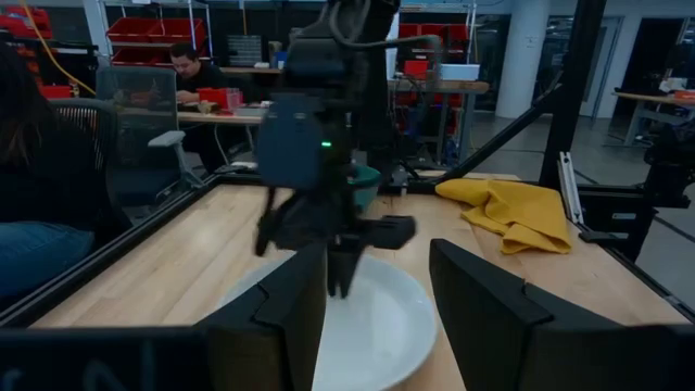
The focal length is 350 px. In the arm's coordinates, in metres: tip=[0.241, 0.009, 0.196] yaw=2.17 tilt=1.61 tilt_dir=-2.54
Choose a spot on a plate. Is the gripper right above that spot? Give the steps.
Plate: at (380, 324)
Going straight down, the gripper lands: below the picture
Offset right in the picture ≈ 0.034 m
Offset up in the picture ≈ 0.227 m
Picture right, in the arm's axes = (cos(yaw), sin(yaw)) = (cos(2.17), sin(2.17)) = (-0.564, 0.826)
Picture up, in the arm's axes = (-sin(yaw), cos(yaw)) = (-0.826, -0.564)
Move = offset right · picture right + offset up · picture up = 0.034 · (-0.564, 0.826) + 0.227 · (-0.826, -0.564) = (-0.207, -0.100) m
New position = tip + move = (0.241, 0.009) + (-0.207, -0.100) = (0.034, -0.091) m
Distance to move = √((-0.207)² + (-0.100)²) = 0.230 m
Lined up (within 0.02 m)? 0.230 ≥ 0.02, so no
